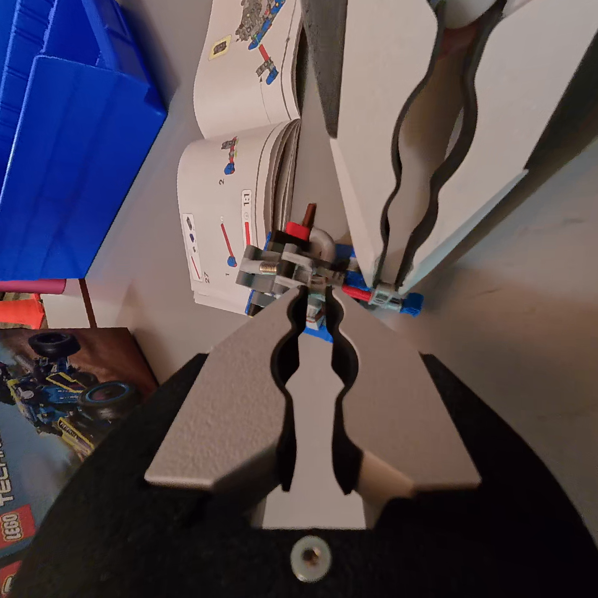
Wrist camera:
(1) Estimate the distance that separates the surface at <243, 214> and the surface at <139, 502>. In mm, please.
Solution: 201 mm
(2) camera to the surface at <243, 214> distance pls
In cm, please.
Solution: 23.8 cm
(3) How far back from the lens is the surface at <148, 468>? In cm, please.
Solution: 6.5 cm
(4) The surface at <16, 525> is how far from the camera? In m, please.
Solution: 0.203 m
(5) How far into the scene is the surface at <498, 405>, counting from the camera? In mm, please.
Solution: 148 mm
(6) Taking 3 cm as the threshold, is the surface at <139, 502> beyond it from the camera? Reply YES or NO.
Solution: YES
